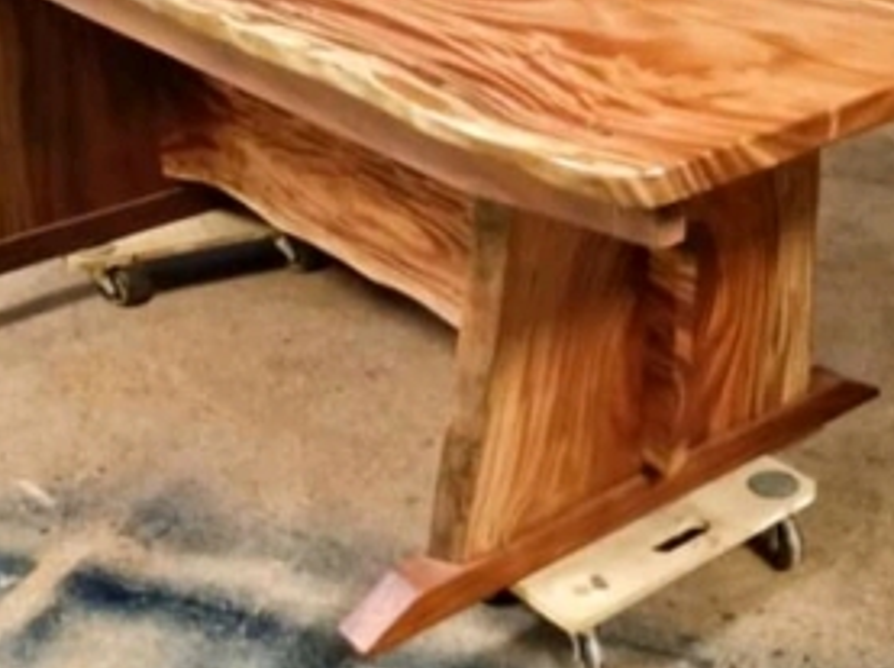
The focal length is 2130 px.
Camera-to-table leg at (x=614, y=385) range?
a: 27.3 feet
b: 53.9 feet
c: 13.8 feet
c

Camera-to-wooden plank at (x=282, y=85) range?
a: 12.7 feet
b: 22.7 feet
a

